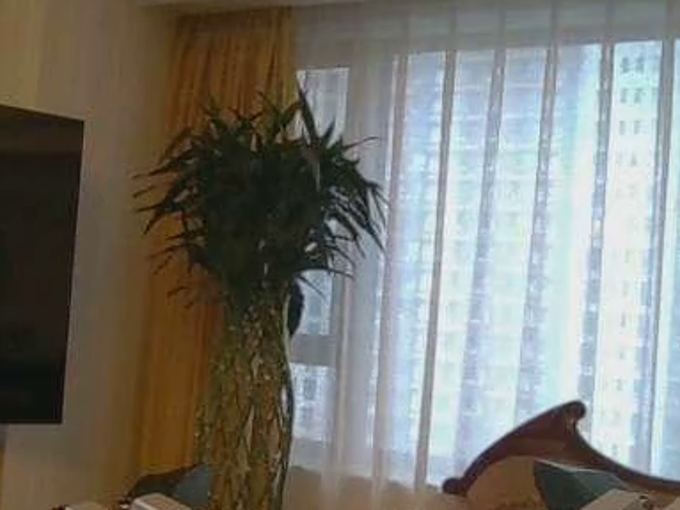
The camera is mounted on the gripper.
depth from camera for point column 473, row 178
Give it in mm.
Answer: Point column 473, row 178 sits about 2691 mm away.
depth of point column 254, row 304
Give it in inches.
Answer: Depth: 82.2 in.
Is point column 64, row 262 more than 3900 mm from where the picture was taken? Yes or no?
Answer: no
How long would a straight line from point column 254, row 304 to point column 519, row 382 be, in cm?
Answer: Around 106.7 cm, point to point.
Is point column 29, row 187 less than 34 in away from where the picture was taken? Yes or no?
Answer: no
